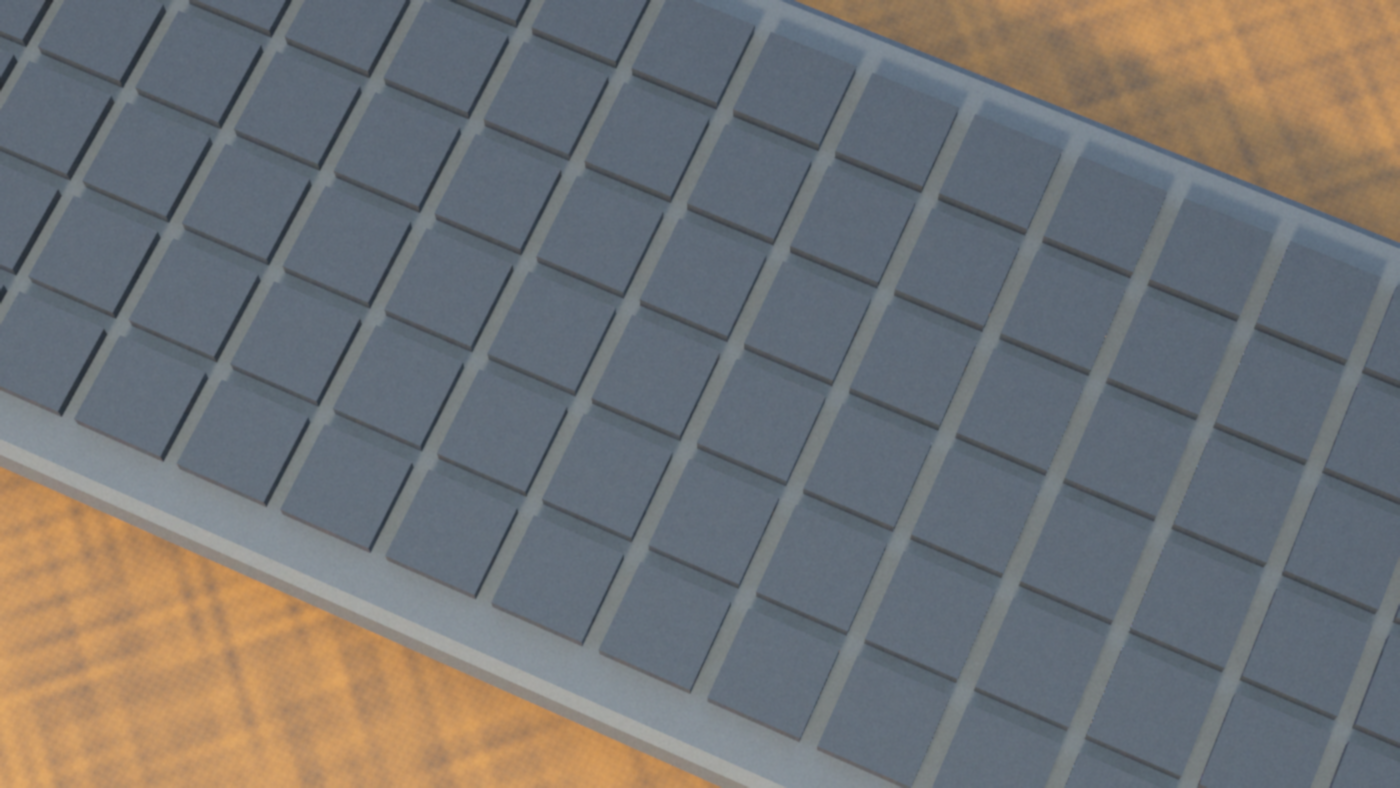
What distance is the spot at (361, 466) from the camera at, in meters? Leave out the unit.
0.459
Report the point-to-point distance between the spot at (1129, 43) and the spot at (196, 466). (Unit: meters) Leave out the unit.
0.180
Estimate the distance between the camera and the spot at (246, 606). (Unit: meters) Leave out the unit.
0.469
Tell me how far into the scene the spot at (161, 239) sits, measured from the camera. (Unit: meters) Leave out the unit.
0.475
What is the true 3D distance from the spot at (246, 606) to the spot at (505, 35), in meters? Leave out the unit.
0.107
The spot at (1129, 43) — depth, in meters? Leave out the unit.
0.502
